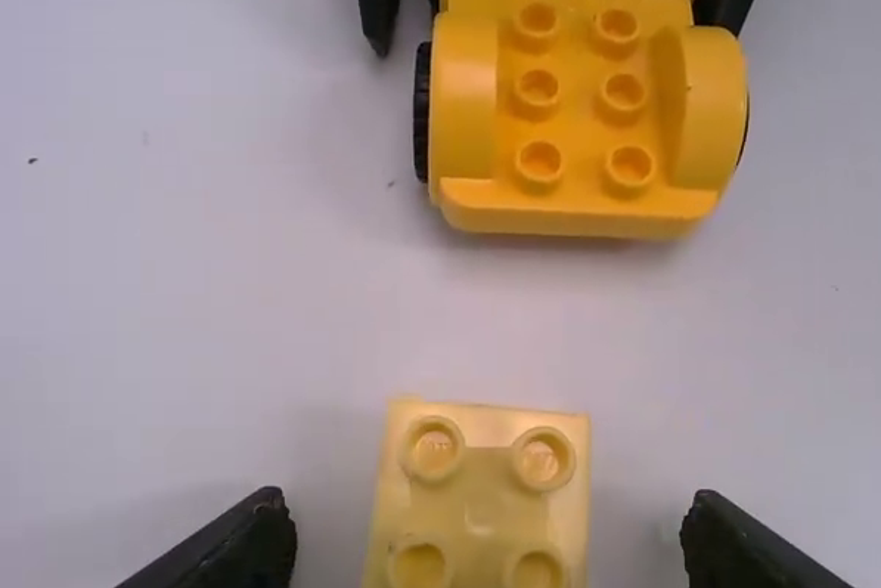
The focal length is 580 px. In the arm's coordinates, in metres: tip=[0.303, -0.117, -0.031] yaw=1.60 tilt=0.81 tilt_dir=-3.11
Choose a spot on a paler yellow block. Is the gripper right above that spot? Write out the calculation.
Paler yellow block: at (475, 559)
Where the gripper would land: (486, 522)
Error right in the picture ≈ -0.001 m
Error up in the picture ≈ -0.006 m
Picture right, in the arm's axes = (cos(yaw), sin(yaw)) = (cos(1.60), sin(1.60)) = (-0.029, 1.000)
Picture up, in the arm's axes = (-sin(yaw), cos(yaw)) = (-1.000, -0.029)
Move = error right · picture right + error up · picture up = -0.001 · (-0.029, 1.000) + (-0.006) · (-1.000, -0.029) = (0.006, -0.001) m
Target = tip + move = (0.303, -0.117) + (0.006, -0.001) = (0.309, -0.118) m
Length of the move = √(0.006² + (-0.001)²) = 0.006 m
Lined up (within 0.02 m)? 0.006 < 0.02, so yes
